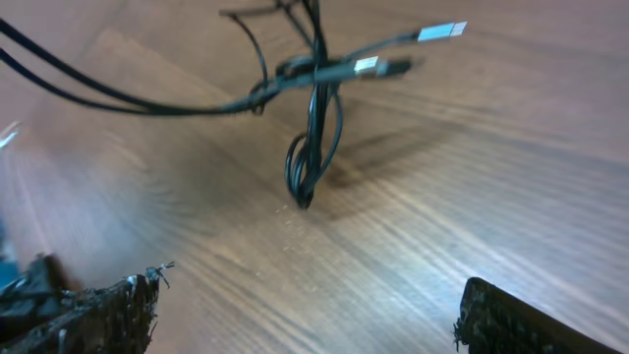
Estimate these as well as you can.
Between the surface at column 299, row 120 and the surface at column 101, row 231, the distance is 0.344 meters.
Between the surface at column 561, row 160 and the surface at column 299, row 120, the one that lies farther from the camera is the surface at column 299, row 120.
The distance between the lens and the surface at column 433, row 276 is 0.286 meters.
